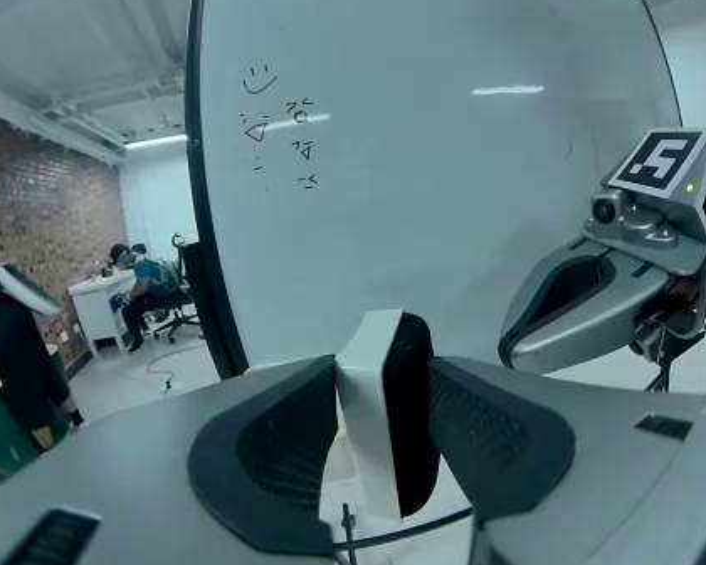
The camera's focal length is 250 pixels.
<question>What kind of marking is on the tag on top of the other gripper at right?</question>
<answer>It has a black and white square fiducial-style marker.</answer>
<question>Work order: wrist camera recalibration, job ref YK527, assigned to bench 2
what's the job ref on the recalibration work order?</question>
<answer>YK527</answer>
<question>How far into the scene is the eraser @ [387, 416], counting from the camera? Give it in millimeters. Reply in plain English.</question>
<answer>Looking through the camera, the eraser @ [387, 416] is about 97 mm away.</answer>
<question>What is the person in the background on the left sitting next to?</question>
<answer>They're sitting next to a white desk.</answer>
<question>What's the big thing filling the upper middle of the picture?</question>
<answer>It's a whiteboard with a dark frame.</answer>
